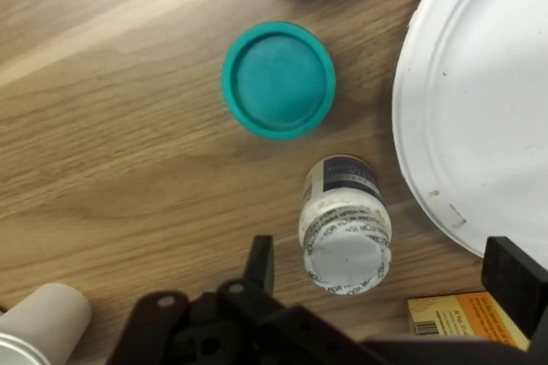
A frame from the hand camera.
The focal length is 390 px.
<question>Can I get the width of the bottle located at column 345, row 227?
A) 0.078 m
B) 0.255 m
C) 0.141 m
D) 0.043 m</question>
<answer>D</answer>
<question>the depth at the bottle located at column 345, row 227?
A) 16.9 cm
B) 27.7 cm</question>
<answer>A</answer>
